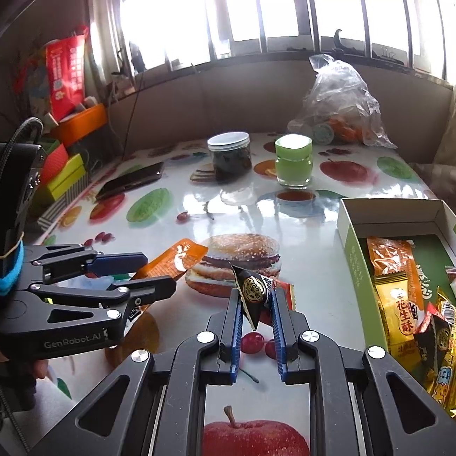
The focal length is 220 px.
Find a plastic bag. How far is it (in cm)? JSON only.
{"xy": [339, 102], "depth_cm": 34.2}
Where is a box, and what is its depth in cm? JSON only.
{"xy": [363, 217], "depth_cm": 21.7}
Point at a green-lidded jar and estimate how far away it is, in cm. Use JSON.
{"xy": [294, 163], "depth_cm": 27.9}
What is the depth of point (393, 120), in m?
0.448
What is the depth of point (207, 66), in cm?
44.0
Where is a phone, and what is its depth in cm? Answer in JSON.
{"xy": [142, 176], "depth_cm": 39.0}
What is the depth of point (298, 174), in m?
0.287
